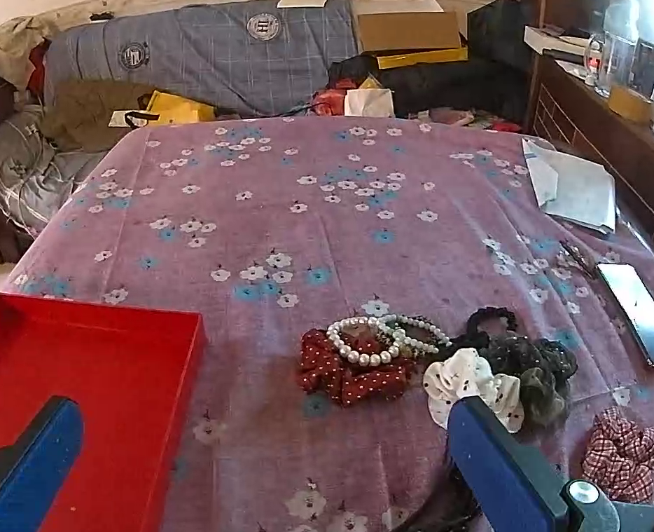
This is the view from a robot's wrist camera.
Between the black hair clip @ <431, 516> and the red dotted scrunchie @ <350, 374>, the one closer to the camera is the black hair clip.
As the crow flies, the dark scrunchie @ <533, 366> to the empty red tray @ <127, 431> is 32.5 cm.
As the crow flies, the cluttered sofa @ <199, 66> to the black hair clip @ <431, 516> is 172.5 cm.
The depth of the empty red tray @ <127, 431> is 30.1 cm.
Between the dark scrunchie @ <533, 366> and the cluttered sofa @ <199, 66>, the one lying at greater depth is the cluttered sofa.
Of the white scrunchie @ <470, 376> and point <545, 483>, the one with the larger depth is the white scrunchie @ <470, 376>.
